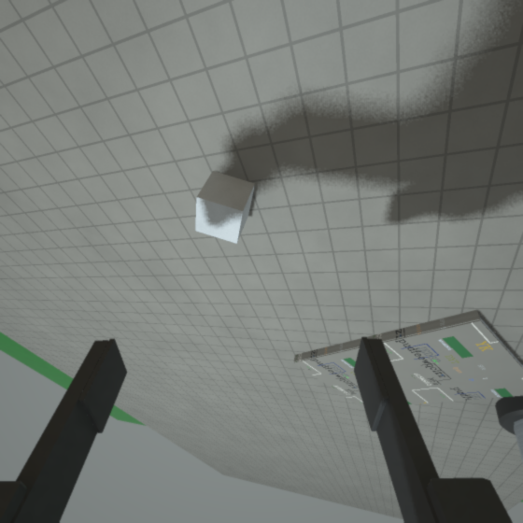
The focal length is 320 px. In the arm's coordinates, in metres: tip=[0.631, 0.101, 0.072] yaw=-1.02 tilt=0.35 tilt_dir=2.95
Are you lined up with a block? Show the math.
Block: pixel (223, 206)
Going straight down, the gripper lands at: (288, 194)
Error right in the image ≈ -0.036 m
Error up in the image ≈ 0.007 m (as if seen from straight overhead; perspective puts the point's pixel below the landing spot)
Image right, in the arm's axes = (cos(yaw), sin(yaw)) = (cos(-1.02), sin(-1.02)) = (0.523, -0.852)
Image up, in the arm's axes = (-sin(yaw), cos(yaw)) = (0.852, 0.523)
Move = error right * image right + error up * image up = -0.036 * (0.523, -0.852) + 0.007 * (0.852, 0.523) = (-0.013, 0.034) m
New position = tip + move = (0.631, 0.101) + (-0.013, 0.034) = (0.618, 0.135) m
Distance to move = sqrt((-0.013)^2 + 0.034^2) = 0.036 m
Lined up (within 0.02 m)? 0.036 >= 0.02, so no
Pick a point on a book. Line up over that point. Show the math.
Book: pixel (430, 361)
Going straight down, the gripper lands at: (288, 194)
Error right in the image ≈ 0.150 m
Error up in the image ≈ -0.164 m
Image right, in the arm's axes = (cos(yaw), sin(yaw)) = (cos(-1.02), sin(-1.02)) = (0.523, -0.852)
Image up, in the arm's axes = (-sin(yaw), cos(yaw)) = (0.852, 0.523)
Move = error right * image right + error up * image up = 0.150 * (0.523, -0.852) + (-0.164) * (0.852, 0.523) = (-0.061, -0.214) m
New position = tip + move = (0.631, 0.101) + (-0.061, -0.214) = (0.570, -0.113) m
Distance to move = sqrt((-0.061)^2 + (-0.214)^2) = 0.223 m
Lined up already (within 0.02 m)? 0.223 >= 0.02, so no
